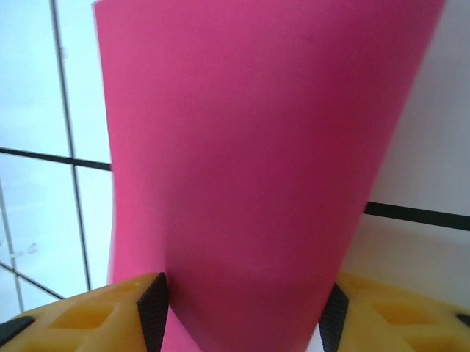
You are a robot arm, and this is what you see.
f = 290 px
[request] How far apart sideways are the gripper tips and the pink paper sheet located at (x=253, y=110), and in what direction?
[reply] 0.4cm right
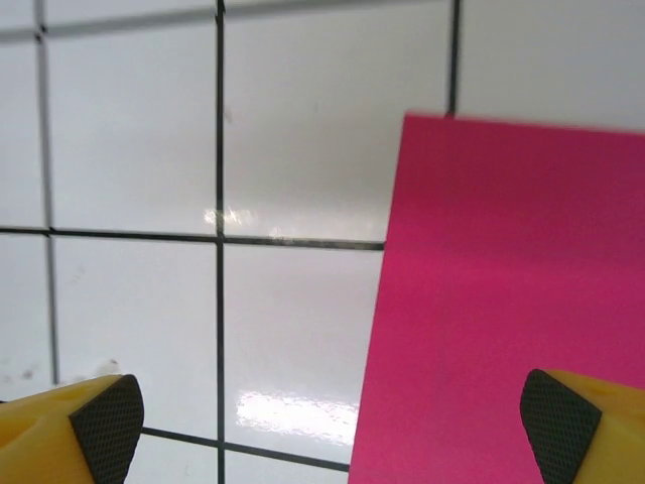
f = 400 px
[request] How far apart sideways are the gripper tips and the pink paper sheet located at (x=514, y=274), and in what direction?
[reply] 7.2cm right
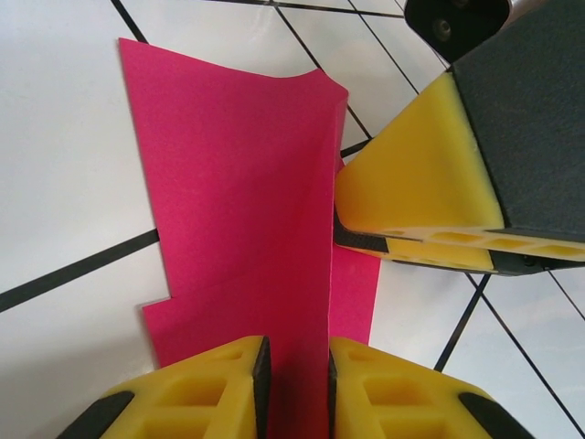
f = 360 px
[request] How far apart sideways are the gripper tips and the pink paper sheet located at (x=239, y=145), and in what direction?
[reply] 2.2cm left
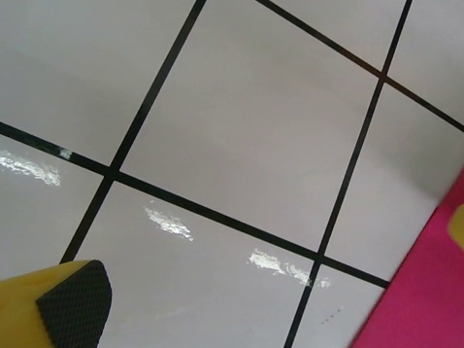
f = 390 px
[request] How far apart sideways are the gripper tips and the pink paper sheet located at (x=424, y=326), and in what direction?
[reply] 7.1cm right
